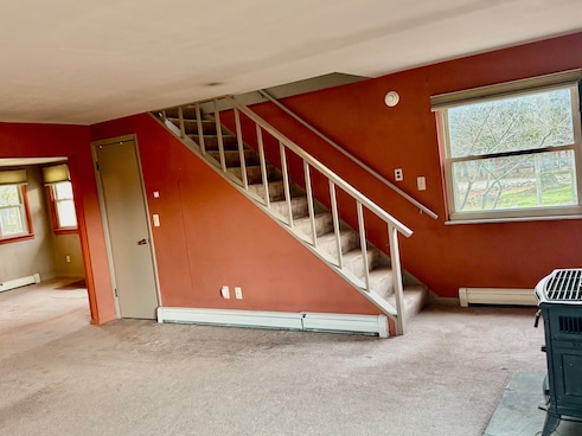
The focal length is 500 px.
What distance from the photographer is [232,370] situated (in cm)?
375

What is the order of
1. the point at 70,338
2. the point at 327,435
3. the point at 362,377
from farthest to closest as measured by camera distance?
the point at 70,338 → the point at 362,377 → the point at 327,435

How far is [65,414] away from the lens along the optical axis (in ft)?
10.7

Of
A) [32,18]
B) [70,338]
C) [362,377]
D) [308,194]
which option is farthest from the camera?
[70,338]

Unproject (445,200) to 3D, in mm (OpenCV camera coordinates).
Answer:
(1411, -157, 4623)

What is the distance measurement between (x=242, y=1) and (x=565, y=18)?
7.79ft

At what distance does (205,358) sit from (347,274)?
4.56 feet

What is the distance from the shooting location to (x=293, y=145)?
170 inches

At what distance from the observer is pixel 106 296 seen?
18.5 feet

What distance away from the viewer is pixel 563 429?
2.48m

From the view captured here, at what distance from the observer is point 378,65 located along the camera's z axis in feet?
13.8

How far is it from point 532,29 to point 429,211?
1718 mm

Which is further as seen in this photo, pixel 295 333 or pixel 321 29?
pixel 295 333

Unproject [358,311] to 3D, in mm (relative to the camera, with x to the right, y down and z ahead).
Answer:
(571, 790, 4247)

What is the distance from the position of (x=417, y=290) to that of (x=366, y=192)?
106 cm

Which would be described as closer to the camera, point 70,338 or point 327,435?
point 327,435

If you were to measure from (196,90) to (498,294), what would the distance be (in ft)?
10.6

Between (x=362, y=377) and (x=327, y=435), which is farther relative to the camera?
(x=362, y=377)

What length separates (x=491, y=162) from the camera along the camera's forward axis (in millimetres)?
4453

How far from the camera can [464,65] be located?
14.4ft

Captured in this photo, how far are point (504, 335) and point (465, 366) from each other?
0.64 meters

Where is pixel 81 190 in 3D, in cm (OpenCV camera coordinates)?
(-231, -31, 541)

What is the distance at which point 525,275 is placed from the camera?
4.41 m
